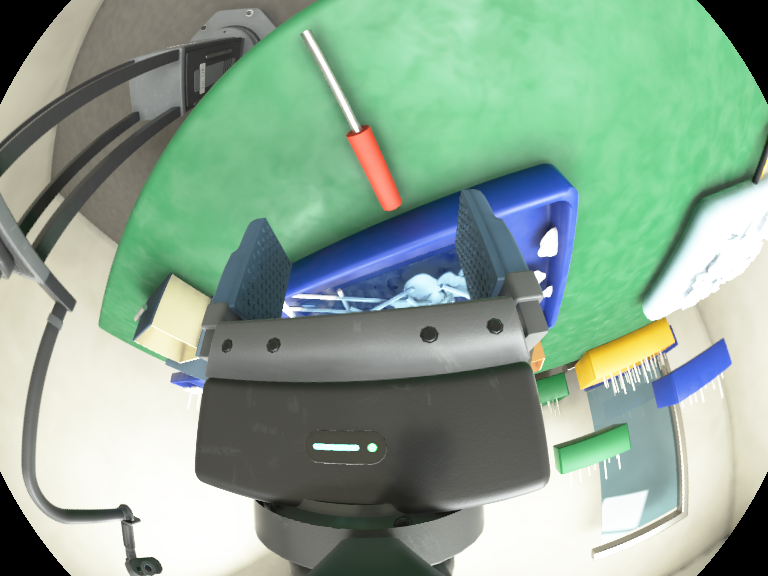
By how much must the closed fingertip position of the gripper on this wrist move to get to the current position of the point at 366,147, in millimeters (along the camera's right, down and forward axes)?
(-4, -78, 49)

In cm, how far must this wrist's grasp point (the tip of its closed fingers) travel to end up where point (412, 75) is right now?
13.1

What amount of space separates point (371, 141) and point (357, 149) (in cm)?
1.3

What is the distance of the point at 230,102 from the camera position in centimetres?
14.3

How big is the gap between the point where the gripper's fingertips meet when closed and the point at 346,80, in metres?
0.126

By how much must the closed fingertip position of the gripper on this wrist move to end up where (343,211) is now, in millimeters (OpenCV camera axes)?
(-32, -48, 125)

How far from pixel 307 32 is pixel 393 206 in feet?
0.542

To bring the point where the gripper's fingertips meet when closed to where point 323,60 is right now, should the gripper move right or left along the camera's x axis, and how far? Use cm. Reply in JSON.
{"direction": "left", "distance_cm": 3.1}

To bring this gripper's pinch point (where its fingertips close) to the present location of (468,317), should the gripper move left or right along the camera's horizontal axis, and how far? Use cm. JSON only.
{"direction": "right", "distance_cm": 3.2}

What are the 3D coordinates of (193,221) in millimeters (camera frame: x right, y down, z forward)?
(-226, -79, 239)

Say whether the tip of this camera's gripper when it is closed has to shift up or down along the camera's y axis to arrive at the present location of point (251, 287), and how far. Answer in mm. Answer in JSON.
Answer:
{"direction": "down", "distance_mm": 30}

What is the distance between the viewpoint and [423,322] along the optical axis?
0.216 ft

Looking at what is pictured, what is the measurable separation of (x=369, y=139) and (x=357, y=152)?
0.048 feet

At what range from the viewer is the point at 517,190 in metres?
0.195

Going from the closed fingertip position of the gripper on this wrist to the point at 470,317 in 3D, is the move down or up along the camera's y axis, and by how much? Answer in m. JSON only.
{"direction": "down", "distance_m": 0.038}

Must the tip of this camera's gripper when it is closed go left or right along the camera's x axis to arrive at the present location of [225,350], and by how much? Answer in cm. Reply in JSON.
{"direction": "left", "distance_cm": 3.9}

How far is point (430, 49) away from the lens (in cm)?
12.4

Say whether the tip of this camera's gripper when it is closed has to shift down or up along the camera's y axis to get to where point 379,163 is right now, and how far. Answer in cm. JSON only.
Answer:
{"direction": "up", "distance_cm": 7.1}

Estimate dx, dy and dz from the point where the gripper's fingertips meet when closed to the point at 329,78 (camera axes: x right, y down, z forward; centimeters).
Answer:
(-2.8, -11.4, 0.5)

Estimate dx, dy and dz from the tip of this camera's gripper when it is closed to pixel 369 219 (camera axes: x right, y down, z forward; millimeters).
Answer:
(-6, -42, 135)
